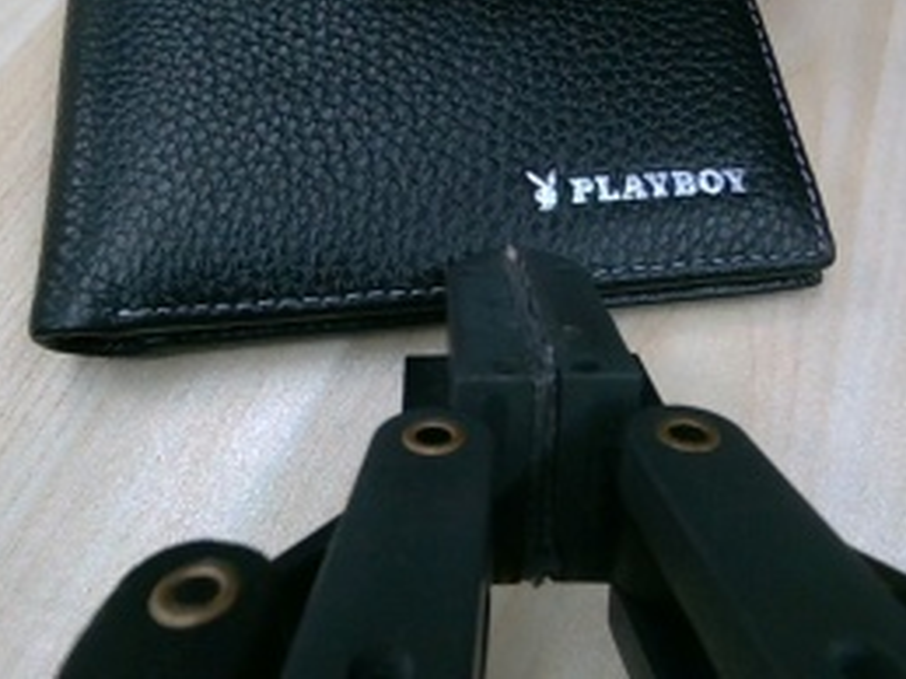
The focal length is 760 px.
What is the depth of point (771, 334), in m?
0.115
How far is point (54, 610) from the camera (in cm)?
10.0
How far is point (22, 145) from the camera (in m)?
0.129
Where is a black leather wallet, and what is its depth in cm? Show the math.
Location: (376, 92)
Edge pixels: (61, 96), (785, 96)
Apparent size = 785 - 61 = 724 px
True size ≈ 11.4 cm
Depth = focal length * true size / apparent size = 760 * 11.4 / 724 = 12.0 cm
